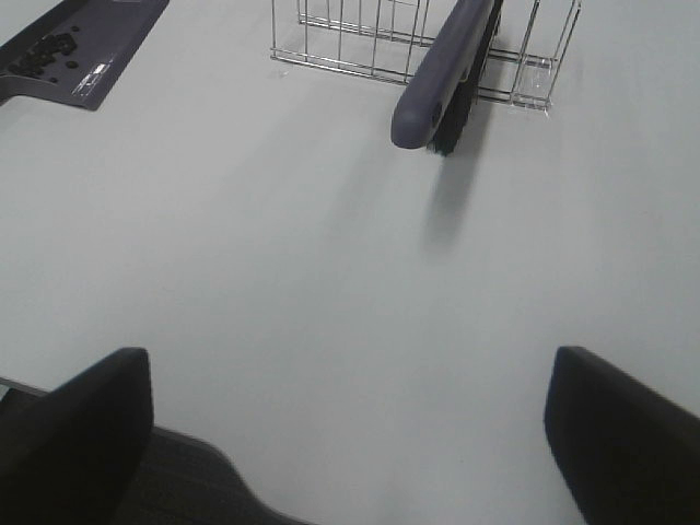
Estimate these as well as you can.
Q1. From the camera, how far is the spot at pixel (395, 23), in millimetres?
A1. 657 millimetres

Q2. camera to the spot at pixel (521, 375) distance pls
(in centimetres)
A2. 38.1 centimetres

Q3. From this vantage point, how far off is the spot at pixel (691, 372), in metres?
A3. 0.388 metres

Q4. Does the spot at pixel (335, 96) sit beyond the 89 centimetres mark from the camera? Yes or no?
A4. no

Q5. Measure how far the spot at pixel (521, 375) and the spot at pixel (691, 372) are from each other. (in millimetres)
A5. 122 millimetres

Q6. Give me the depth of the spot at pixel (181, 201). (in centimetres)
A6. 46.6 centimetres

